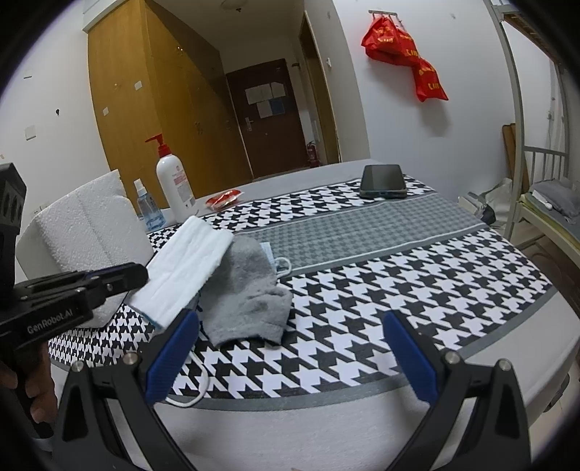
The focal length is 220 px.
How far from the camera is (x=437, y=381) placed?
5.4cm

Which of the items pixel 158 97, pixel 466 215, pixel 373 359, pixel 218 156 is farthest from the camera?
pixel 218 156

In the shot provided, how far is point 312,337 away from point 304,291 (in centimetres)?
5.0

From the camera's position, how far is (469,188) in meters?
1.28

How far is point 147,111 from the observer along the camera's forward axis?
42.34 inches

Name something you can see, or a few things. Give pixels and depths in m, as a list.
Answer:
- small spray bottle (147, 210): 0.444 m
- white cloth (185, 268): 0.171 m
- sock (247, 297): 0.179 m

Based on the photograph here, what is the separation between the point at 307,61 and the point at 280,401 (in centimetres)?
299.8

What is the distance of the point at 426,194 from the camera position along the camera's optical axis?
0.971ft

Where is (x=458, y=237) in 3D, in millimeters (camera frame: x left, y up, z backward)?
(-186, 10, -195)

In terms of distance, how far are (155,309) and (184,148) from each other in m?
1.75

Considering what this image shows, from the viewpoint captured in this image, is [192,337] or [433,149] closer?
[192,337]

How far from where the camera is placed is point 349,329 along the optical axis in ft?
0.48

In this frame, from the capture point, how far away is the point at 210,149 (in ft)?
6.79

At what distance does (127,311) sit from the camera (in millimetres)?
217

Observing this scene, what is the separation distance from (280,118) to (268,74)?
870 mm

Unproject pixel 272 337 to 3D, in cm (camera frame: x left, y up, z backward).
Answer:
(1.3, -6.4, -14.9)

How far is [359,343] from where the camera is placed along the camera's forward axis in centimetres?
13.5

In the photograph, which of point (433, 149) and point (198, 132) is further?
point (198, 132)
